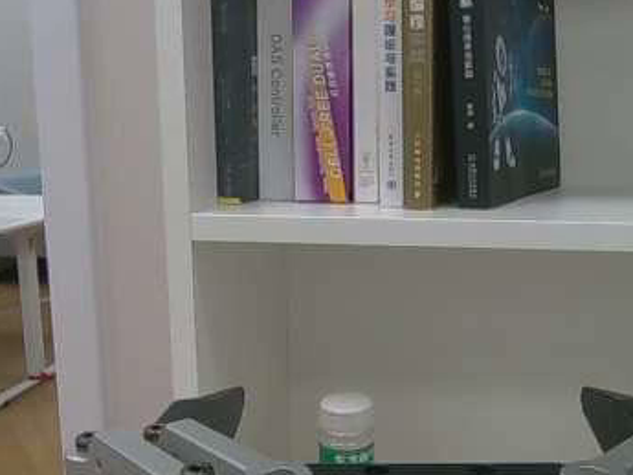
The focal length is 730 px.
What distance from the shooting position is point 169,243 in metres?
0.44

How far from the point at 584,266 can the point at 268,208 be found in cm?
32.2

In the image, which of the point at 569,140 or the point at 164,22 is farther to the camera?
the point at 569,140

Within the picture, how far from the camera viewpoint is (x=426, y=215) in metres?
0.46

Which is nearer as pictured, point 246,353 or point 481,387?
point 246,353

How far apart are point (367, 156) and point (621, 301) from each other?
0.31 meters

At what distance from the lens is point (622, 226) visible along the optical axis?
0.42 meters

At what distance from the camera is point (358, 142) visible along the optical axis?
0.51 metres

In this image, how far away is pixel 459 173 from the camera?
484mm

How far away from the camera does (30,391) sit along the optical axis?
3105 millimetres

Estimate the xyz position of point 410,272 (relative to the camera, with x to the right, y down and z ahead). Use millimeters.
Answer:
(91, 34, 695)

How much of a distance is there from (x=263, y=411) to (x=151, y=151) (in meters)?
0.28

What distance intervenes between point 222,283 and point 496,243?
0.27 m

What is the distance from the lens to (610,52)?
2.036 feet

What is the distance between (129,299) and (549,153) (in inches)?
17.92

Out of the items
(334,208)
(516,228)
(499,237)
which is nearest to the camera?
(499,237)

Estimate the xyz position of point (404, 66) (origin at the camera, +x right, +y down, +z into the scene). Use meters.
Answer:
(0.059, -0.114, 0.477)

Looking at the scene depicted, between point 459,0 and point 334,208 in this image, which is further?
point 334,208

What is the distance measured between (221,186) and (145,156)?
0.806 feet

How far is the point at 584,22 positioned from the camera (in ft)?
2.04

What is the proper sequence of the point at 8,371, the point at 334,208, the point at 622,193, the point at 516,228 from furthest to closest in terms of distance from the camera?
the point at 8,371
the point at 622,193
the point at 334,208
the point at 516,228

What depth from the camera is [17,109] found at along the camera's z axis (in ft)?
16.87

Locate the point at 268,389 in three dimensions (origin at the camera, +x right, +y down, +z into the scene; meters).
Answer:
(-0.043, 0.140, 0.671)
